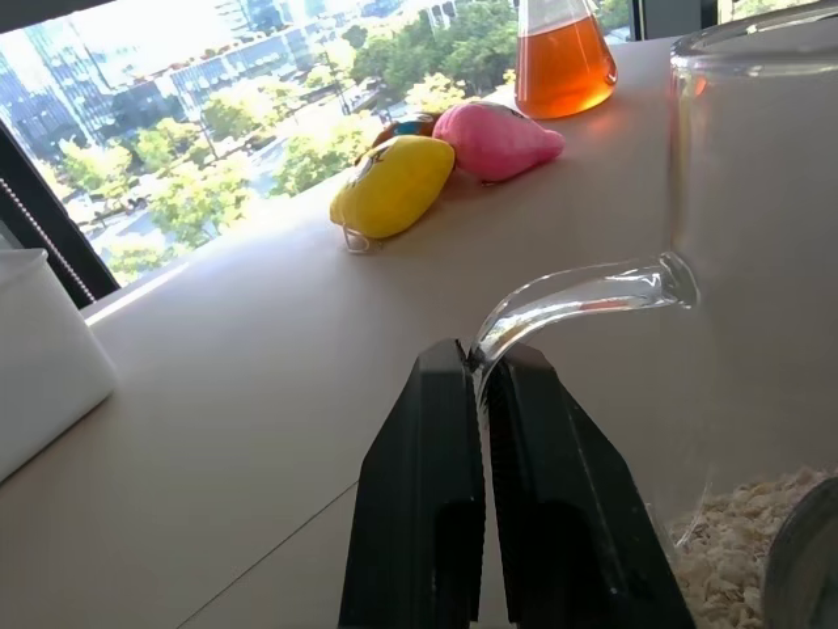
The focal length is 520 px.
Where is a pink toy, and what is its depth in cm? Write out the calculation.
Position in the image: (496, 139)
Edges: (442, 115), (537, 166)
Apparent size = √((537 − 442)² + (166 − 115)²) = 108 px
Physical size ≈ 8.3 cm
Depth = focal length × physical size / apparent size = 520 × 8.3 / 108 = 40.0 cm
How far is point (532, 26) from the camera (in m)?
0.467
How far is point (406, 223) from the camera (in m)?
0.374
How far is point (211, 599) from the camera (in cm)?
16.7
